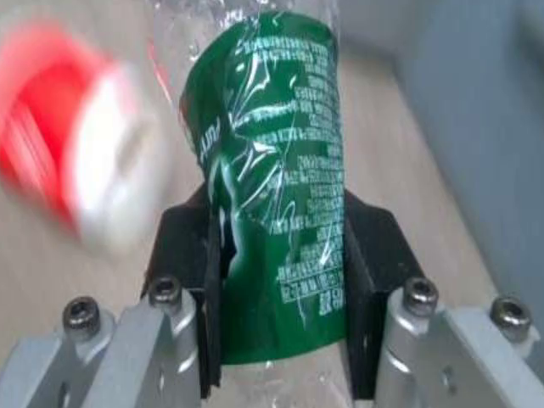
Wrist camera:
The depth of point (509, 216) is 19.4 in.
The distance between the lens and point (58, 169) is 11.4 in.
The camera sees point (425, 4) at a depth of 28.7 in.
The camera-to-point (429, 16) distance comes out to 27.8 in.
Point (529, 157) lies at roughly 18.9 in from the camera.
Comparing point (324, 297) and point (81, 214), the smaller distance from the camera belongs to point (324, 297).
